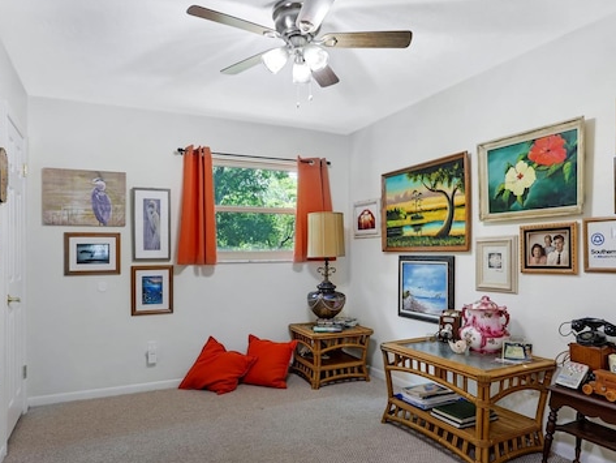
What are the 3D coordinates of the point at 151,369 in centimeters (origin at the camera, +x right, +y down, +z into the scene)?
(-137, 121, 371)

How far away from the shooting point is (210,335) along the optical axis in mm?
3931

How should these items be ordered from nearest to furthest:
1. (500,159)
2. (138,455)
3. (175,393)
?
(138,455) → (500,159) → (175,393)

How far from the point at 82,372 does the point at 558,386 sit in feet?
11.1

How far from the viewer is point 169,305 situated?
12.4ft

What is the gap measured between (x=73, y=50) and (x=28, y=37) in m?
0.24

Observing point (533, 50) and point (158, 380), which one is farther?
point (158, 380)

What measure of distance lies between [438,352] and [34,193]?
128 inches

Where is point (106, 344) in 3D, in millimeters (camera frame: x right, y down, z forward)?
(-1701, 955, 3568)

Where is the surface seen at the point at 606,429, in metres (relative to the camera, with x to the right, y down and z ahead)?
(1.51, 1.01, 2.23)

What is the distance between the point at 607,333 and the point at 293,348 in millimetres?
2430

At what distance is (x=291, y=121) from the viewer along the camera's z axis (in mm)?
4251

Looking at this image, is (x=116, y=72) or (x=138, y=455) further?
(x=116, y=72)

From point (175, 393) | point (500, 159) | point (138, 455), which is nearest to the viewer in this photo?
point (138, 455)

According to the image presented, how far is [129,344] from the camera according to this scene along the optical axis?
3.65 metres

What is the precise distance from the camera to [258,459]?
2.46 metres

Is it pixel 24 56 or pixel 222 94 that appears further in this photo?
pixel 222 94

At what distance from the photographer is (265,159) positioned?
4.27 metres

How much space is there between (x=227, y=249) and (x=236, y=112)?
1262 mm

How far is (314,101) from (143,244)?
1891 millimetres

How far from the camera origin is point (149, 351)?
145 inches

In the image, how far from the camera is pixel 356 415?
10.3ft

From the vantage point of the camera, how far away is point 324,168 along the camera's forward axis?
4462 mm
